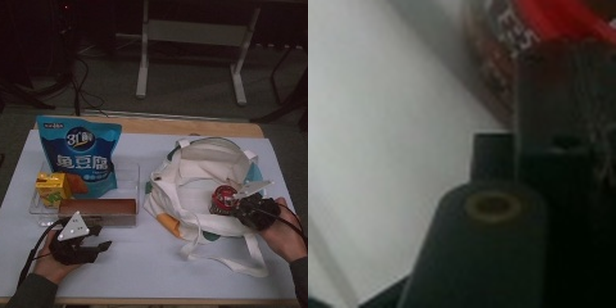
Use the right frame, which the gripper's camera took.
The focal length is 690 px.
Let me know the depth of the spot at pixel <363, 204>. approx. 12.5 cm
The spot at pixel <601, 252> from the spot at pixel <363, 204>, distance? approx. 5.6 cm
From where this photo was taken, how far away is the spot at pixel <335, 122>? approx. 12.3 cm
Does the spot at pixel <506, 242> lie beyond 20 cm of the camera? no
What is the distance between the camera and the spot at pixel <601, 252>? approx. 8.0 cm
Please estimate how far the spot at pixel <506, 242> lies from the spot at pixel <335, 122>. approx. 6.2 cm
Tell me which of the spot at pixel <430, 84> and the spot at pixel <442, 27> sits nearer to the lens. the spot at pixel <430, 84>
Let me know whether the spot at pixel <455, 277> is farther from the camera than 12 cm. no
